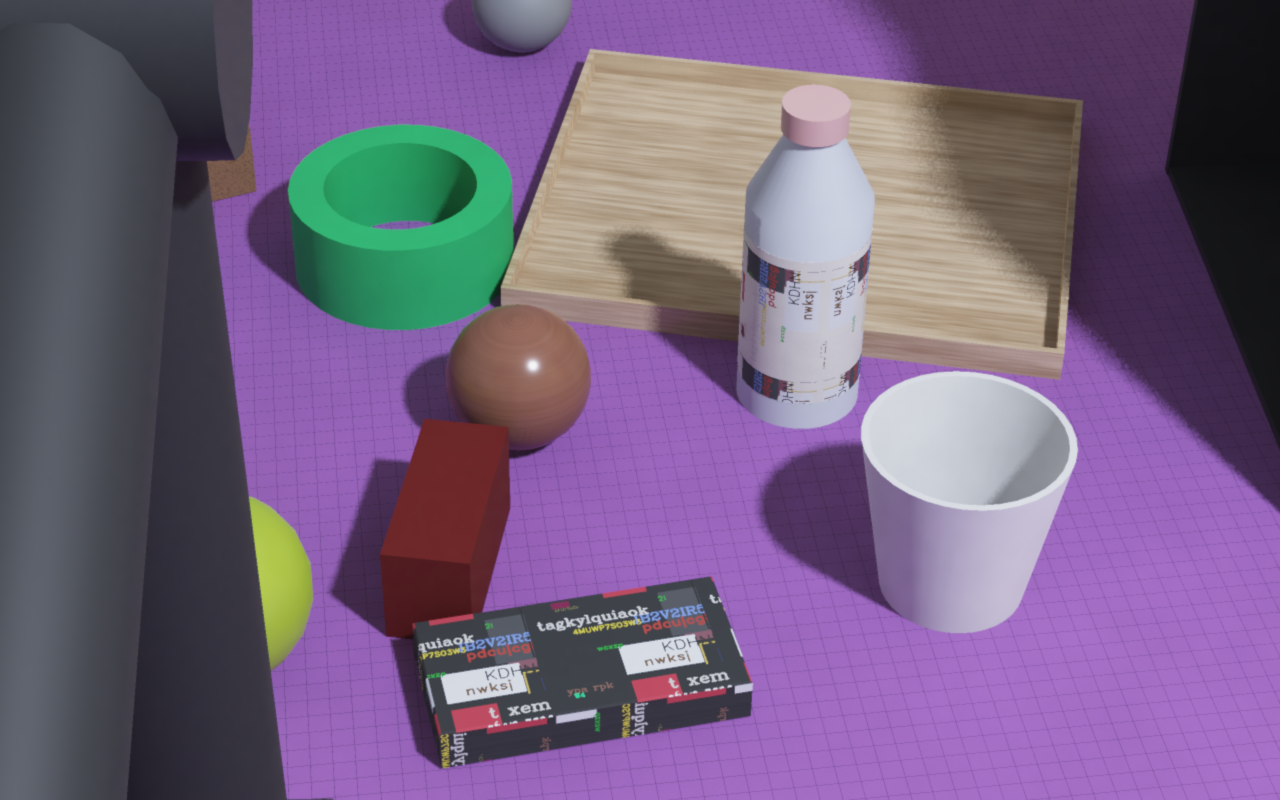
Estimate the distance from the camera to the block at (446, 525). In m, please.
About 1.03 meters

Which one is more in the foreground, the tray at (693, 156) or pixel (1224, 647)?
Pixel (1224, 647)

What's the spatial distance between the bottle at (805, 268) and the tray at (693, 156) (m)?
About 0.24 meters

Distance of pixel (1239, 257) from camera < 0.7 meters?
No

